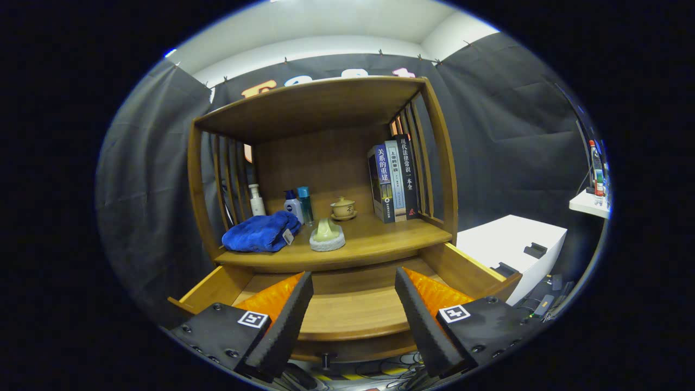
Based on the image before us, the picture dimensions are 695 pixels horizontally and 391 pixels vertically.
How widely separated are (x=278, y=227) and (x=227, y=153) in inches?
13.00

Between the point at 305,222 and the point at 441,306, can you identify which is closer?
the point at 441,306

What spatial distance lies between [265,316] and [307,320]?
0.292 meters

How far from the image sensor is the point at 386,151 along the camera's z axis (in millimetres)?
486

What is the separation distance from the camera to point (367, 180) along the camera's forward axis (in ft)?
2.270

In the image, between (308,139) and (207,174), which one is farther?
(207,174)

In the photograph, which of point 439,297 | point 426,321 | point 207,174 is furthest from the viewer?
point 207,174

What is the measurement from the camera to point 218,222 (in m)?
0.971

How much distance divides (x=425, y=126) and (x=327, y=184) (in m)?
0.703

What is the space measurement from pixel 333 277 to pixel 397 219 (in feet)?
0.863

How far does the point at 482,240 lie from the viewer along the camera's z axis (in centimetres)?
52.3

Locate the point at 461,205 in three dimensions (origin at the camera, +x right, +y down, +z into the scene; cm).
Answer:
(77.6, 2.3, 110.3)

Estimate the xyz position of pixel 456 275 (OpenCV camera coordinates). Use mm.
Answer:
(207, 167, 283)

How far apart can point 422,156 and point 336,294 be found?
1.474 ft

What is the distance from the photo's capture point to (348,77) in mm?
299

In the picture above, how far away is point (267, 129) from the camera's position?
1.667 feet

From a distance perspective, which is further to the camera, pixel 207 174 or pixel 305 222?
pixel 207 174

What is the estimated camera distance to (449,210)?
13.44 inches

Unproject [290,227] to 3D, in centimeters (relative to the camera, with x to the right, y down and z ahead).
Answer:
(-17.0, 7.7, 46.6)

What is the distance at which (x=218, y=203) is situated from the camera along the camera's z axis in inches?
39.59

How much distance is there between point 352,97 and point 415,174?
0.308 m

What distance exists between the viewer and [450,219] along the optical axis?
13.44 inches

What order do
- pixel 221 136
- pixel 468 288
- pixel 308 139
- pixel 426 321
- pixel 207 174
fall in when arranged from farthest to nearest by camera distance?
1. pixel 207 174
2. pixel 308 139
3. pixel 221 136
4. pixel 468 288
5. pixel 426 321
